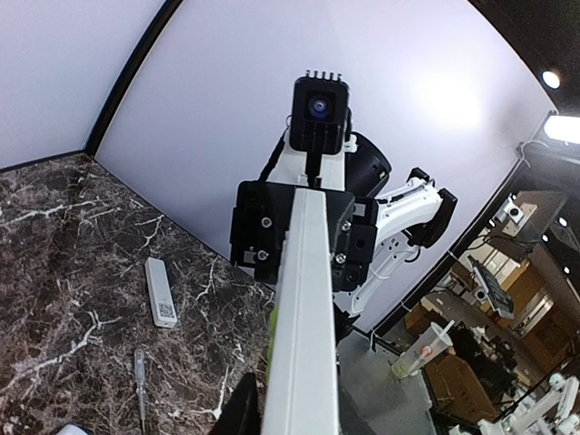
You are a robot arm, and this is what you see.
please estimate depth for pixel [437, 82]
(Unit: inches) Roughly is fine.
about 26 inches
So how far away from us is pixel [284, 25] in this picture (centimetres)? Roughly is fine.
about 66 centimetres
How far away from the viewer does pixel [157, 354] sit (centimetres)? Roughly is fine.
about 41 centimetres
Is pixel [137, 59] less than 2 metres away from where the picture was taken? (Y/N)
Y
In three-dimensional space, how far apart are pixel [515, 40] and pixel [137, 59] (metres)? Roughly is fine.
about 1.04 metres
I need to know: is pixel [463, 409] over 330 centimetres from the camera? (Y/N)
N
